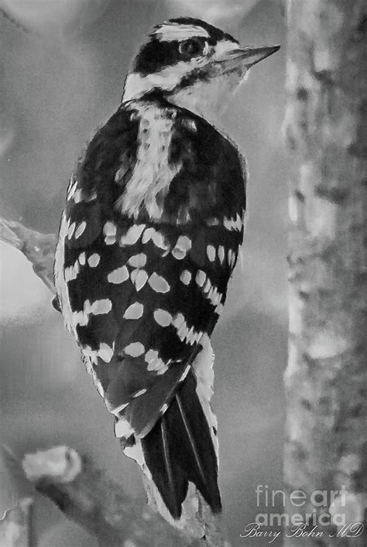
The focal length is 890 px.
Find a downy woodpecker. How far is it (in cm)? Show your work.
Pixel: (159, 250)
Endpoints: (163, 507), (171, 22)
Apparent span = √((171 − 163)² + (507 − 22)²) = 485 px
Physical span ≈ 15.5 cm
Distance = focal length × physical span / apparent span = 890 × 15.5 / 485 = 28.4 cm
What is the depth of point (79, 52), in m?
0.289
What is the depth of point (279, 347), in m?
0.289
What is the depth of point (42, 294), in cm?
29.7
